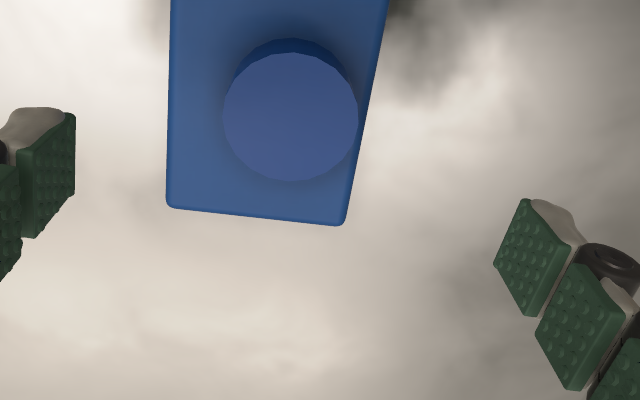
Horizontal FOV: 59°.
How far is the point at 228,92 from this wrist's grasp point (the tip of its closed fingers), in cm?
4.8

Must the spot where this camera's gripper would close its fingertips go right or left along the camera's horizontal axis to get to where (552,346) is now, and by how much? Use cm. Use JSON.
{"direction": "right", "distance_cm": 5.8}

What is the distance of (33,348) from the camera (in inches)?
10.25

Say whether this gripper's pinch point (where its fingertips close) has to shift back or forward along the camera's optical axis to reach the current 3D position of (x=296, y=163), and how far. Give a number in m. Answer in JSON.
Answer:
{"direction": "forward", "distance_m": 0.040}

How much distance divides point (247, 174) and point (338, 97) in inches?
2.08

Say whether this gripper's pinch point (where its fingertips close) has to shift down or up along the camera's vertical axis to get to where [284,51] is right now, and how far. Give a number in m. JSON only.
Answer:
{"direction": "up", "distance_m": 0.044}

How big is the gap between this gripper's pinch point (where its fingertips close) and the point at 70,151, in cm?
5.8

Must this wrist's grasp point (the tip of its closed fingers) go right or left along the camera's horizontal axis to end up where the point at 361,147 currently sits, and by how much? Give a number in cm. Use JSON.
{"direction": "right", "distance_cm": 2.1}

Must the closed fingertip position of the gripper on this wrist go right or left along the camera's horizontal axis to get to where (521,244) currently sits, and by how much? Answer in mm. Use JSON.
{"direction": "right", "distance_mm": 58}

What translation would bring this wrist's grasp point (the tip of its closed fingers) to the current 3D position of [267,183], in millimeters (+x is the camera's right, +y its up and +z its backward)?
(-15, 5, -65)

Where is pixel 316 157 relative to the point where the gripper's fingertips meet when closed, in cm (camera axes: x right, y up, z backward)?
(0.4, 1.3, -3.9)

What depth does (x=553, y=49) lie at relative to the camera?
20.2 centimetres

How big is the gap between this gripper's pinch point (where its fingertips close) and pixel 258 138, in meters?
0.04

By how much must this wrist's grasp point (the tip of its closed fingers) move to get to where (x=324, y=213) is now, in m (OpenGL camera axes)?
(0.007, -0.007, -0.073)

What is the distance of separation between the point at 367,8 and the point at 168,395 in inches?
8.10

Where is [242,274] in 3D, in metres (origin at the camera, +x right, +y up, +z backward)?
(-0.034, -0.032, -0.245)

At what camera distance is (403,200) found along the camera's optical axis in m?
0.23

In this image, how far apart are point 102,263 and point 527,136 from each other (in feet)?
0.60

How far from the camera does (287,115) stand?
18.1cm

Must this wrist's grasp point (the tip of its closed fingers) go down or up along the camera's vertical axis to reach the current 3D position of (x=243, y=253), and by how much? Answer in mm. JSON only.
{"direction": "down", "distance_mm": 24}
